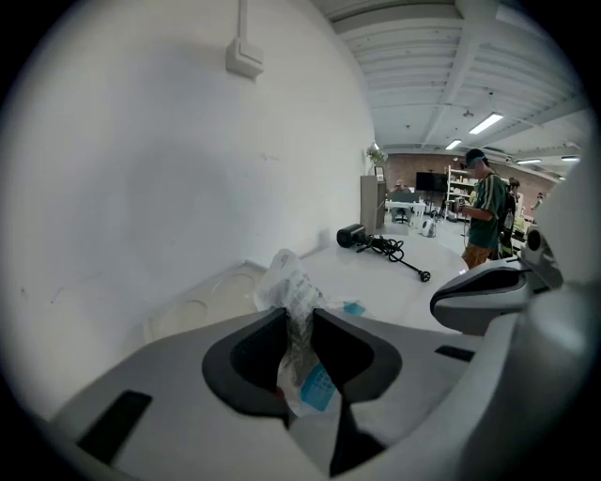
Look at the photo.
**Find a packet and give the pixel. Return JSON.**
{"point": [291, 292]}

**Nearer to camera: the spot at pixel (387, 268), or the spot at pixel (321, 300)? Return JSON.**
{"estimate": "spot at pixel (321, 300)"}

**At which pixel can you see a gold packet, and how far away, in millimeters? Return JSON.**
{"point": null, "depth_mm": null}

